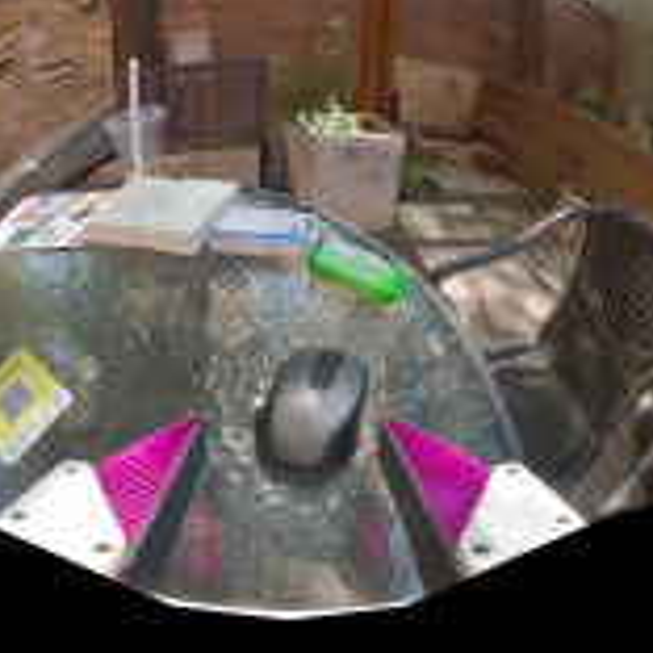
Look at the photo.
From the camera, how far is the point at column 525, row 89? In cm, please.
213.9

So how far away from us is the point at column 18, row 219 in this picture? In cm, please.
38.2

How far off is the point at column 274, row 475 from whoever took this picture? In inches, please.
8.2

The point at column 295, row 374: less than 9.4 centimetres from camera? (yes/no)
No.

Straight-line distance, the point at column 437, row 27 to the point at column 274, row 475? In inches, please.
146.9

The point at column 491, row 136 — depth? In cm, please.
275.9

